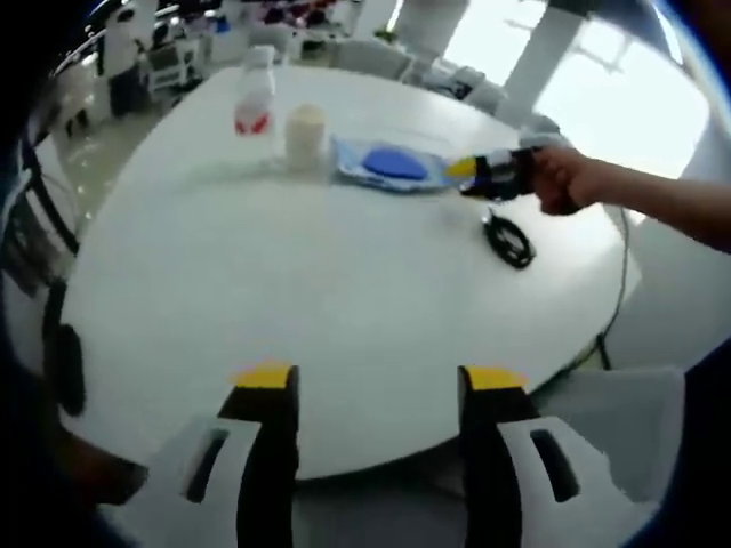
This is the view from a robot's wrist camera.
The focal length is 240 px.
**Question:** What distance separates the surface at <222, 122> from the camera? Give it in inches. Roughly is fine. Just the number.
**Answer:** 13

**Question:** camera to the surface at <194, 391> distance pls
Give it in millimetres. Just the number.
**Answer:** 141

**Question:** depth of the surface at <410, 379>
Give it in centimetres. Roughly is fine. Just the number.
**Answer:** 21

